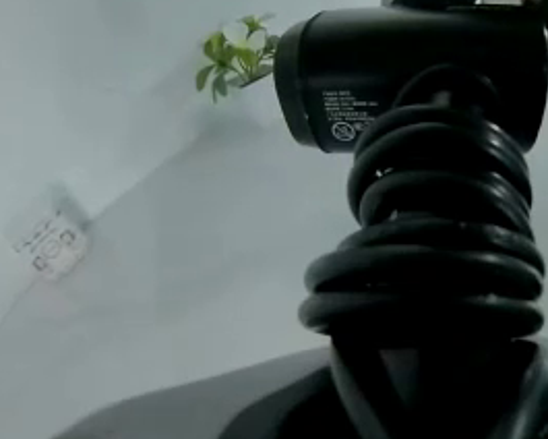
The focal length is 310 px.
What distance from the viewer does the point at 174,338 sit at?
0.786 feet

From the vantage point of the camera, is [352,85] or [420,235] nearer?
[420,235]

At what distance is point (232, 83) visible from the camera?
0.406 metres

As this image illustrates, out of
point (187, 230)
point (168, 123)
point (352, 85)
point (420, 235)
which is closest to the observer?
point (420, 235)

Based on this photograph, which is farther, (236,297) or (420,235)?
(236,297)

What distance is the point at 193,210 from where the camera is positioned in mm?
335

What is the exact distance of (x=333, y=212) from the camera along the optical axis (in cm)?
26.6

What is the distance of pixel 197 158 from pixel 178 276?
0.168 m

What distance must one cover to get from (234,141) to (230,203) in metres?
0.116

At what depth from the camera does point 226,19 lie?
0.412 metres

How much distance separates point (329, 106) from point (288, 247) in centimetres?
14.9

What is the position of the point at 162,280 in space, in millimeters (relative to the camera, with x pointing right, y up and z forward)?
(-94, -51, 285)

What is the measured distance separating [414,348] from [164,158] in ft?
1.412

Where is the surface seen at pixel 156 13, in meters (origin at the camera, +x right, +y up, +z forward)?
(-0.166, 0.240, 0.369)

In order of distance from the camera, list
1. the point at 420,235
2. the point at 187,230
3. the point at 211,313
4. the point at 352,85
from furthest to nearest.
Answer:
the point at 187,230
the point at 211,313
the point at 352,85
the point at 420,235

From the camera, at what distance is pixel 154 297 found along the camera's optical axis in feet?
0.906

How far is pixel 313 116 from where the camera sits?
13.5cm

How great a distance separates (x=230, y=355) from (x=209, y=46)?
0.357 m

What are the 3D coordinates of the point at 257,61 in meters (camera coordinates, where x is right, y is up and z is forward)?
(-0.032, 0.193, 0.382)

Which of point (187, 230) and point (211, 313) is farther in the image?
point (187, 230)

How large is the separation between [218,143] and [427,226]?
1.190ft

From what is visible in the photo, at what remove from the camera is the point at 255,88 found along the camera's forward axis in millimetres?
409

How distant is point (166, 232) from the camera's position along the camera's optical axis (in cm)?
32.5
